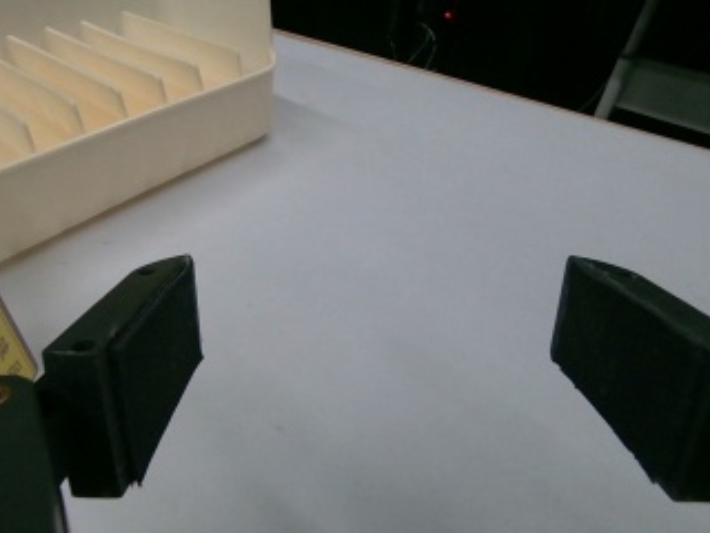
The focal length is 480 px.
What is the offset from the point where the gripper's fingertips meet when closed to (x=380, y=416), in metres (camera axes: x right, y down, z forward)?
(0.005, 0.049, 0.066)

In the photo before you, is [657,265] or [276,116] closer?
[657,265]

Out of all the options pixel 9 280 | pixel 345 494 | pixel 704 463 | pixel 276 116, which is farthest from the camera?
pixel 276 116

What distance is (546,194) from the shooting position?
300 mm

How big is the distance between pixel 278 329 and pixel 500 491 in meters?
0.10

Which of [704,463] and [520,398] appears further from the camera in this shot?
[520,398]

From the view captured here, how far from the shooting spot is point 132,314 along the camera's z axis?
72mm

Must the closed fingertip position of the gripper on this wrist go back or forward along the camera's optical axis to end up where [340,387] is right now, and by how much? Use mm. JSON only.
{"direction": "forward", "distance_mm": 74}

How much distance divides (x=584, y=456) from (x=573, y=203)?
0.17m

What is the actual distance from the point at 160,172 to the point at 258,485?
18.4 cm

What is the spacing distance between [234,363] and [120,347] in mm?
129

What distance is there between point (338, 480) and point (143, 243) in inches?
6.04

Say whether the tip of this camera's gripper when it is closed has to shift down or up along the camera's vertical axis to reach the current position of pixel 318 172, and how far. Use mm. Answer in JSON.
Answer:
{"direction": "up", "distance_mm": 65}

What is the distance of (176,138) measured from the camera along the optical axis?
10.32 inches

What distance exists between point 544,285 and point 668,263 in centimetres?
7.5

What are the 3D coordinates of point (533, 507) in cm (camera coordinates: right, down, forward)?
(5.8, 7.9, 15.9)

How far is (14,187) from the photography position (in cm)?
20.3

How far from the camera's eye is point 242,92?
283mm

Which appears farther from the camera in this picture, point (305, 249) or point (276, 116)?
point (276, 116)

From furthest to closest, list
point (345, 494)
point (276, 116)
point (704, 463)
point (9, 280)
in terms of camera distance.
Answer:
1. point (276, 116)
2. point (9, 280)
3. point (345, 494)
4. point (704, 463)

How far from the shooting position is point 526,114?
38.5 cm

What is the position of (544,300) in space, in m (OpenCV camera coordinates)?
(0.089, 0.016, 0.231)

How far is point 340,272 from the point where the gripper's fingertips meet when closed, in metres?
0.12

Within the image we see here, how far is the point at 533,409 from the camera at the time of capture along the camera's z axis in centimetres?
18.7

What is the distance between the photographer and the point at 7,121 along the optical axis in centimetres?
20.8

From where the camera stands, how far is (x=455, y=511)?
0.16 metres

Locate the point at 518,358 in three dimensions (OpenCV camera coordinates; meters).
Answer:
(0.068, 0.038, 0.205)
